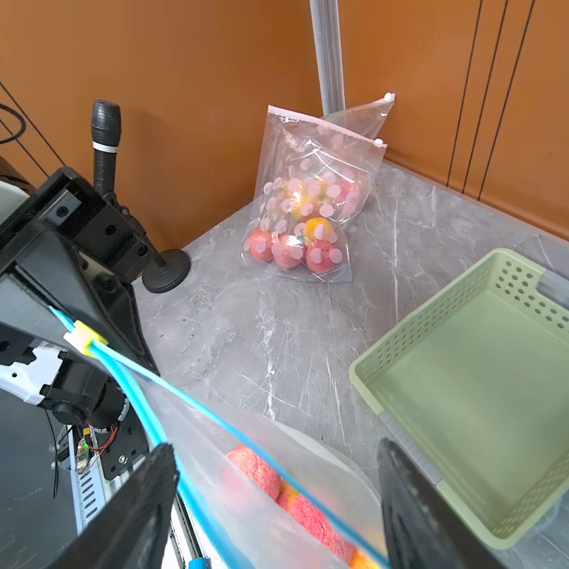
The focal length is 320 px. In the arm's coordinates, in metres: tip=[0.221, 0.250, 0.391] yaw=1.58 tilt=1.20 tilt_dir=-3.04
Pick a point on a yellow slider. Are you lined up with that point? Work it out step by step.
Yellow slider: pixel (84, 338)
Going straight down, the gripper lands at: (352, 553)
Gap right in the image ≈ -0.082 m
Gap up in the image ≈ 0.046 m
Image right, in the arm's axes = (cos(yaw), sin(yaw)) = (cos(1.58), sin(1.58)) = (-0.009, 1.000)
Image up, in the arm's axes = (-sin(yaw), cos(yaw)) = (-1.000, -0.009)
Move = gap right × image right + gap up × image up = -0.082 × (-0.009, 1.000) + 0.046 × (-1.000, -0.009) = (-0.045, -0.082) m
New position = tip + move = (0.221, 0.250) + (-0.045, -0.082) = (0.176, 0.168) m
Distance to move = √((-0.045)² + (-0.082)²) = 0.094 m
Lined up (within 0.02 m)? 0.094 ≥ 0.02, so no
